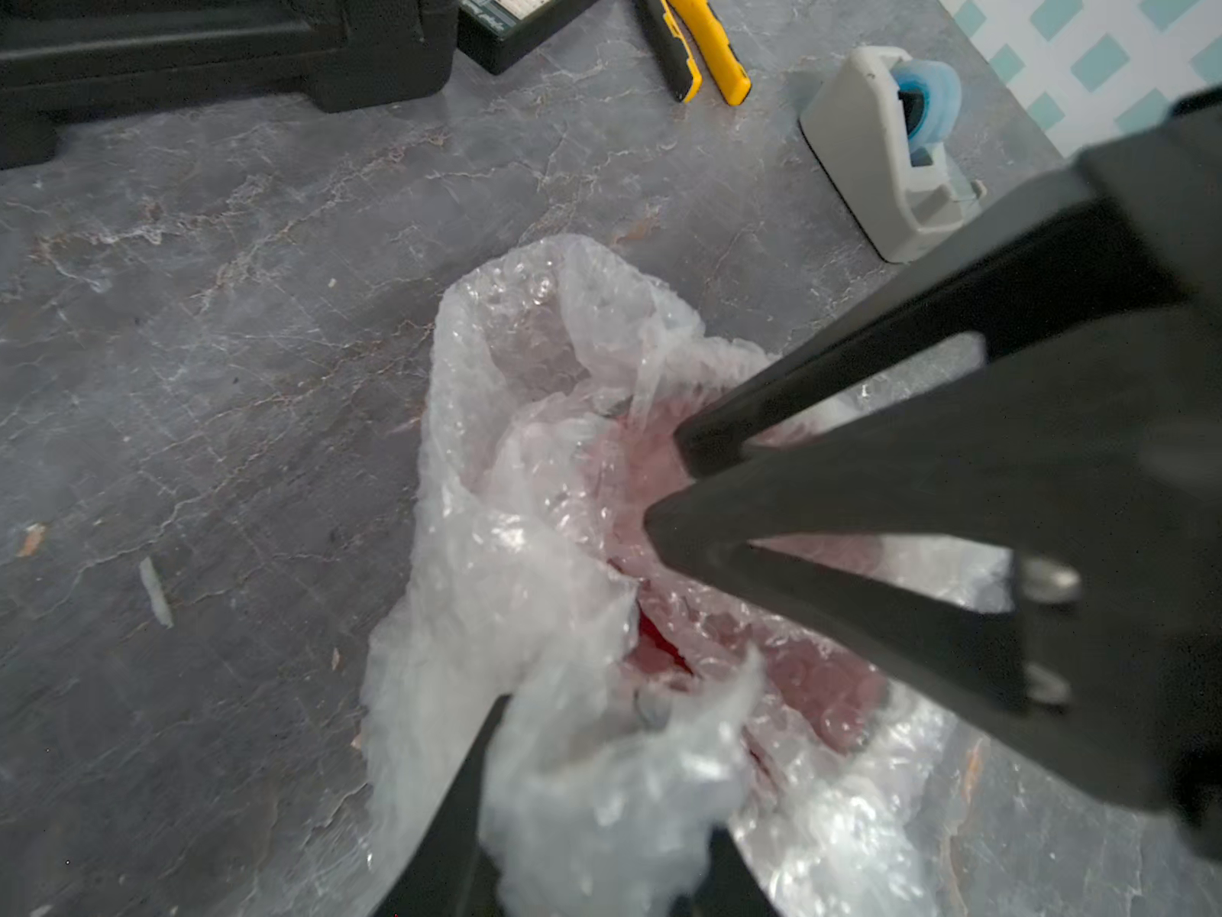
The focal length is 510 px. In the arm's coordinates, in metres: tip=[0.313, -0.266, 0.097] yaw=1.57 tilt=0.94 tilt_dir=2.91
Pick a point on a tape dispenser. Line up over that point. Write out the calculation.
Tape dispenser: pixel (875, 150)
Spot straight below the gripper: (498, 722)
Error right in the image ≈ 0.207 m
Error up in the image ≈ 0.287 m
Image right, in the arm's axes = (cos(yaw), sin(yaw)) = (cos(1.57), sin(1.57)) = (0.001, 1.000)
Image up, in the arm's axes = (-sin(yaw), cos(yaw)) = (-1.000, 0.001)
Move = error right × image right + error up × image up = 0.207 × (0.001, 1.000) + 0.287 × (-1.000, 0.001) = (-0.287, 0.207) m
Target = tip + move = (0.313, -0.266) + (-0.287, 0.207) = (0.026, -0.059) m
Distance to move = √((-0.287)² + 0.207²) = 0.354 m
Lined up before the move (within 0.02 m)? 0.354 ≥ 0.02, so no
